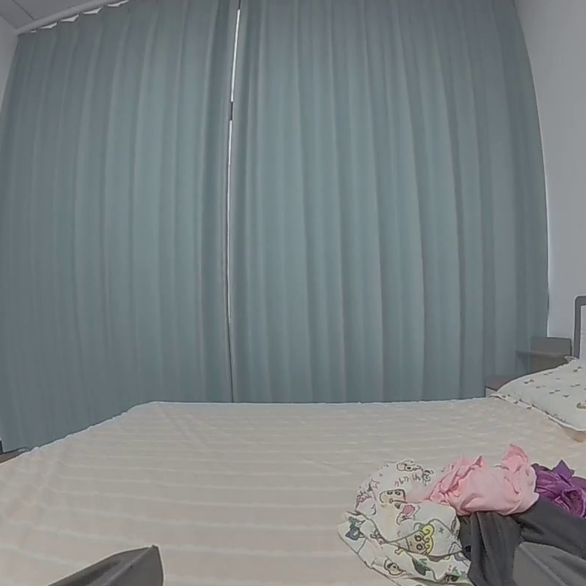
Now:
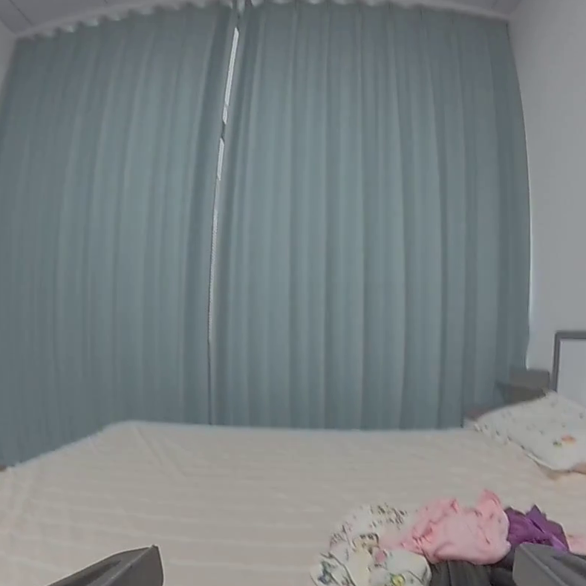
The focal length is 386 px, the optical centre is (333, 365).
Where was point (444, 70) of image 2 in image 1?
[450, 39]
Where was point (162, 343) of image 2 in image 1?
[181, 324]
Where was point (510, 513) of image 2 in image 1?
[537, 468]
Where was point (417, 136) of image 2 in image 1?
[426, 106]
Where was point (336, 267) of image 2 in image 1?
[352, 241]
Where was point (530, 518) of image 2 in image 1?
[558, 473]
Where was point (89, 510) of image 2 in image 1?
[115, 482]
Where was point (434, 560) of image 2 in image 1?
[463, 512]
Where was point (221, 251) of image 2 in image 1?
[236, 230]
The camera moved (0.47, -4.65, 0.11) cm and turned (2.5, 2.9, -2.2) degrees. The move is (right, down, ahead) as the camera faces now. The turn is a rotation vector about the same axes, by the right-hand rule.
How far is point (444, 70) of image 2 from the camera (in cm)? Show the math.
Match in image 1: (450, 39)
Lens distortion: too large to triangulate
Estimated depth ~ 185.3 cm
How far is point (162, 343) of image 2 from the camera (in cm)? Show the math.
Match in image 1: (181, 324)
Lens distortion: too large to triangulate
Estimated depth ~ 189.2 cm
